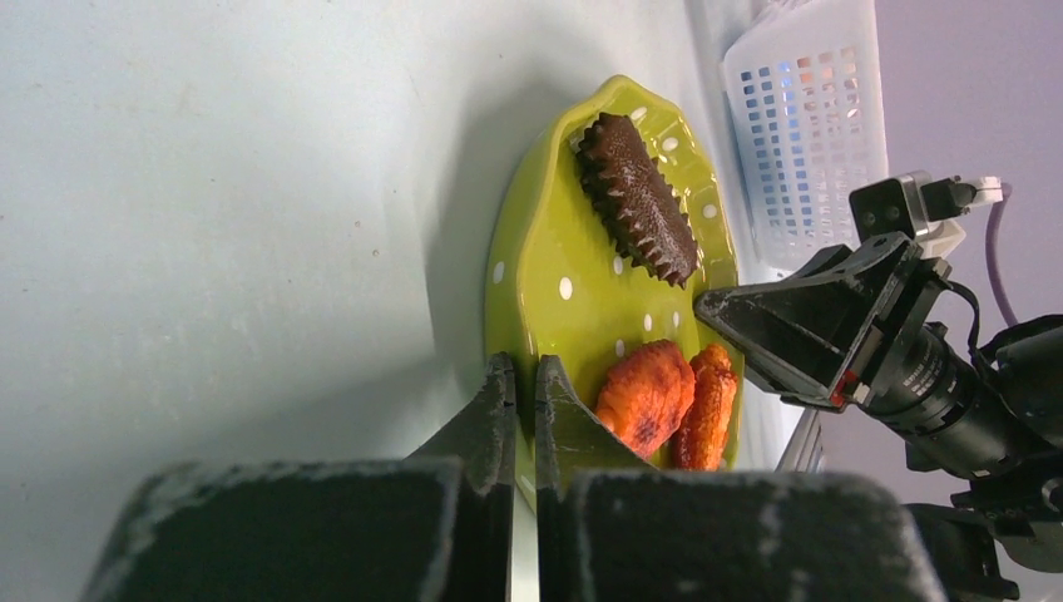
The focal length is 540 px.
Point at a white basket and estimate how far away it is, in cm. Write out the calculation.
Location: (802, 80)
Opposite edges: (737, 139), (882, 126)
Size in pixels = √((882 - 737)² + (139 - 126)²) = 146 px
True size ≈ 10.3 cm
Depth = focal length × true size / size in pixels = 540 × 10.3 / 146 = 38.1 cm
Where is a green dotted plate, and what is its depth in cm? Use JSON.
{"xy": [577, 307], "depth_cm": 18.7}
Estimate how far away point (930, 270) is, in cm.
27.2
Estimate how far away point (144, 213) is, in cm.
9.0
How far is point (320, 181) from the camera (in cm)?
11.8
